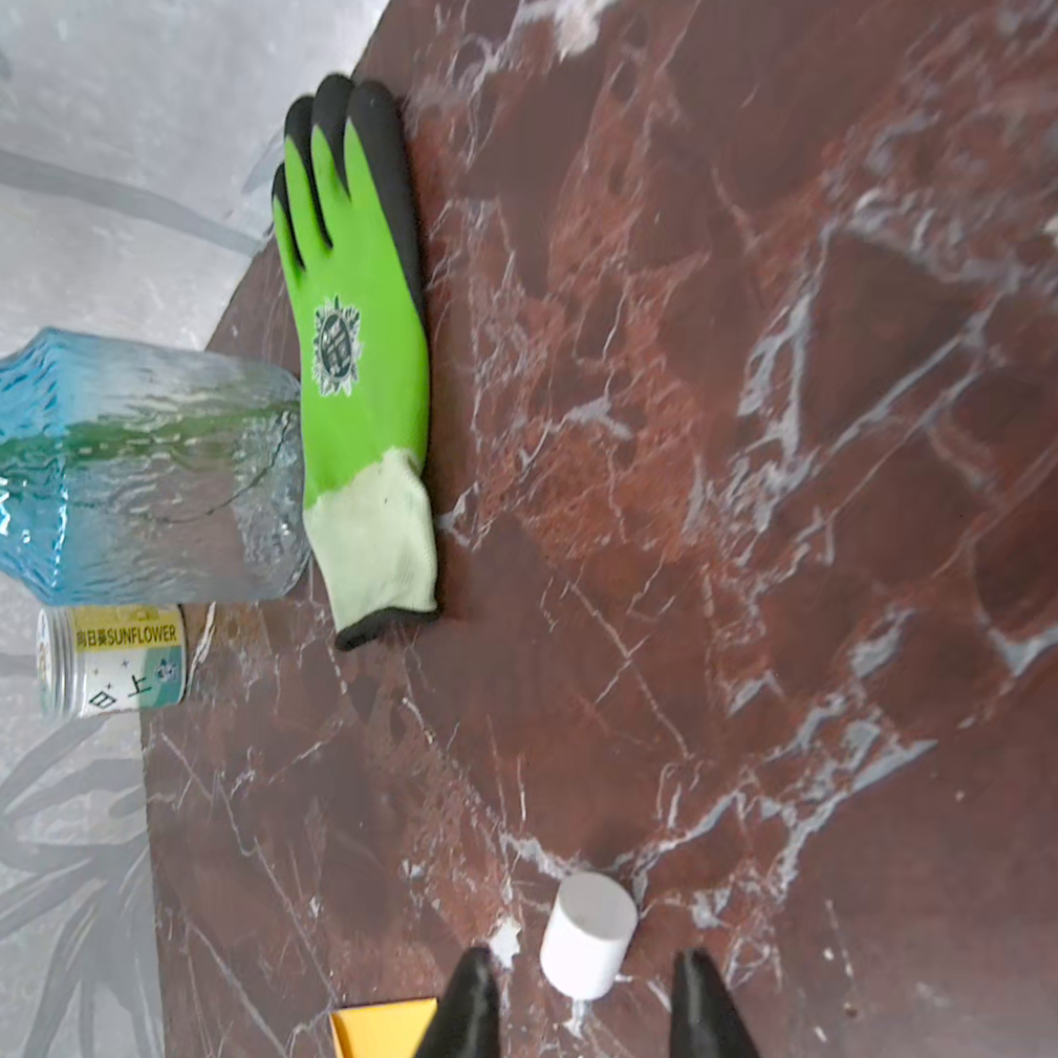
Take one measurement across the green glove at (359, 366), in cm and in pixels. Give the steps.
Physical span ≈ 23.0 cm
Edges: (330, 76), (386, 626)
Apparent span = √((386 − 330)² + (626 − 76)²) = 553 px
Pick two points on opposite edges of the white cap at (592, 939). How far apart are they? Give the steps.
Physical span ≈ 2.3 cm
Edges: (548, 924), (625, 950)
Apparent span = √((625 − 548)² + (950 − 924)²) = 81 px
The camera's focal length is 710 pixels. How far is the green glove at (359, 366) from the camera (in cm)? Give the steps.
Depth = focal length × physical span / apparent span = 710 × 23.0 / 553 = 29.5 cm
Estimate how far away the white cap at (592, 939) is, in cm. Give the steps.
Depth = focal length × physical span / apparent span = 710 × 2.3 / 81 = 20.2 cm
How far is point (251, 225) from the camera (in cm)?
46.8
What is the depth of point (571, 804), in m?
0.23
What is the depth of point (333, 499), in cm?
32.0
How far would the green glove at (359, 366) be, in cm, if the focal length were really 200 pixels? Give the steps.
Depth = focal length × physical span / apparent span = 200 × 23.0 / 553 = 8.3 cm
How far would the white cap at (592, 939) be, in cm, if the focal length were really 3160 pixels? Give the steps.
Depth = focal length × physical span / apparent span = 3160 × 2.3 / 81 = 89.7 cm
